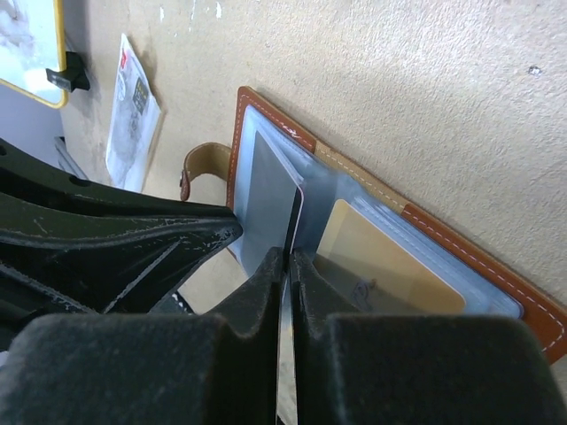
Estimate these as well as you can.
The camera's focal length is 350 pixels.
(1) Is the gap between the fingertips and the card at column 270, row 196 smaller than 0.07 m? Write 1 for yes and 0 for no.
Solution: 1
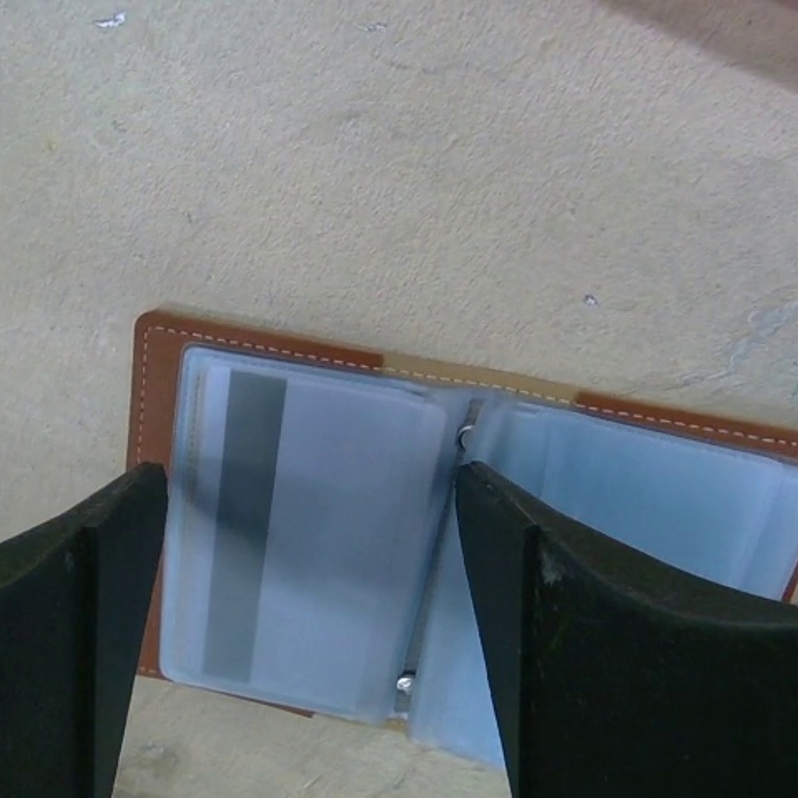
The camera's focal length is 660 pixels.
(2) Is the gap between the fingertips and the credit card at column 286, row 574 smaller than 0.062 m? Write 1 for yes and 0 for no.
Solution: 1
